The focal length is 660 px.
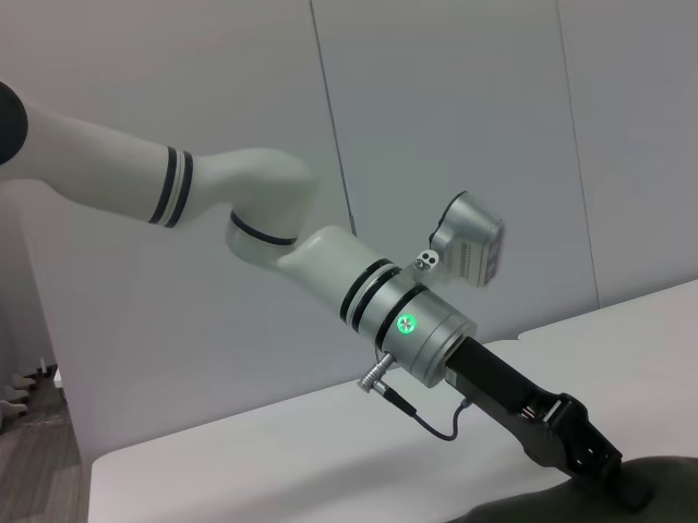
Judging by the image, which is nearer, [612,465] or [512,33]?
[612,465]

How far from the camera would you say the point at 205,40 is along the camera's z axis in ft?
2.70

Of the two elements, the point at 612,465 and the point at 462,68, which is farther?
the point at 462,68

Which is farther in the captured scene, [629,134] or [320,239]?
[629,134]

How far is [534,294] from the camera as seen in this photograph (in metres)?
1.02

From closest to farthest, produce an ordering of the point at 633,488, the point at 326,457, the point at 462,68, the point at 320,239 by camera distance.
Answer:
the point at 633,488 → the point at 320,239 → the point at 326,457 → the point at 462,68

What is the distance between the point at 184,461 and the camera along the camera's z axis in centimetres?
73.5

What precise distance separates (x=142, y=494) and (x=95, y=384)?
0.20 metres

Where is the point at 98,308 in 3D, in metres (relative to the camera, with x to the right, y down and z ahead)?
(-0.310, 0.054, 0.806)

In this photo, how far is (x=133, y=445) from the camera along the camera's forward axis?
826mm

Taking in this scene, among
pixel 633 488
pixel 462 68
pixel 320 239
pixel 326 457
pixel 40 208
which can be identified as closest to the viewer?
pixel 633 488

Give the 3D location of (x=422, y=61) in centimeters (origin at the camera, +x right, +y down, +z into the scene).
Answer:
(9.4, -28.4, 92.8)

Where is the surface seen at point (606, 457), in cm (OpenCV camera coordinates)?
(17.2, 13.2, 45.7)

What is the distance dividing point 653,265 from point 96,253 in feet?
2.80

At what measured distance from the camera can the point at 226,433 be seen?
800 millimetres

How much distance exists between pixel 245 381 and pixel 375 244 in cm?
25.7

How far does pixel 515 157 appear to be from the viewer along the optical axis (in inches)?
39.05

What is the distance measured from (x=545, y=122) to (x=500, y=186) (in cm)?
12.4

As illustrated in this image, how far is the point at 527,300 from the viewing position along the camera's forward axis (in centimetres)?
101.7

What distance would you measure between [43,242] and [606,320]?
76.7 cm

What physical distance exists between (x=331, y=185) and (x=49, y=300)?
37.7cm

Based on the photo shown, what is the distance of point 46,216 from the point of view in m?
0.78

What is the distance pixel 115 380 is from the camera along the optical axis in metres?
0.82
